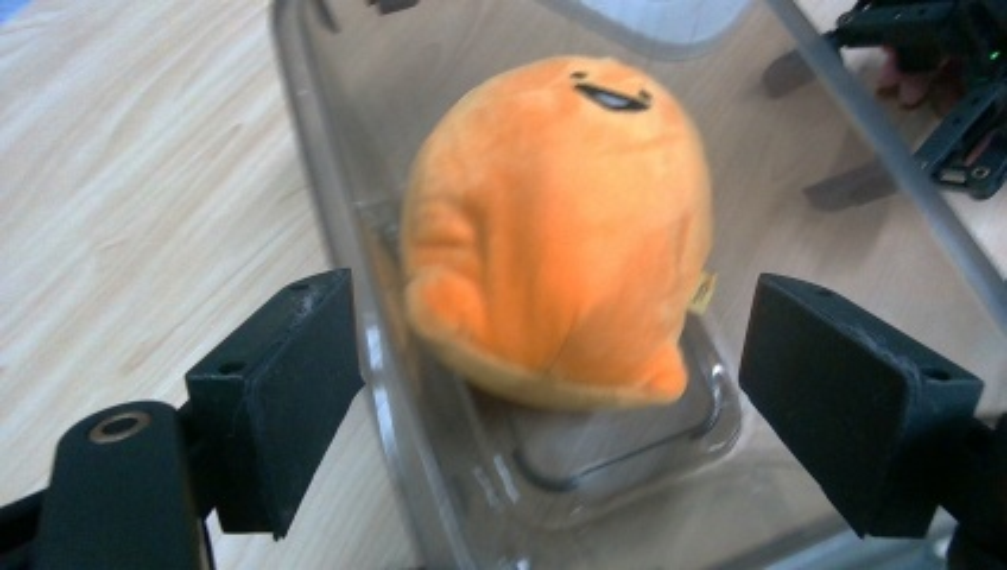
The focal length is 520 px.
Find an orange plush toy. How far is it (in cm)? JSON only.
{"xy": [556, 207], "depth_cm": 16.6}
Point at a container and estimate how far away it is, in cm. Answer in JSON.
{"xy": [659, 488], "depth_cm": 23.7}
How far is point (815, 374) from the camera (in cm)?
8.4
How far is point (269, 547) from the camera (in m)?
0.231
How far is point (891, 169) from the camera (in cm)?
29.3
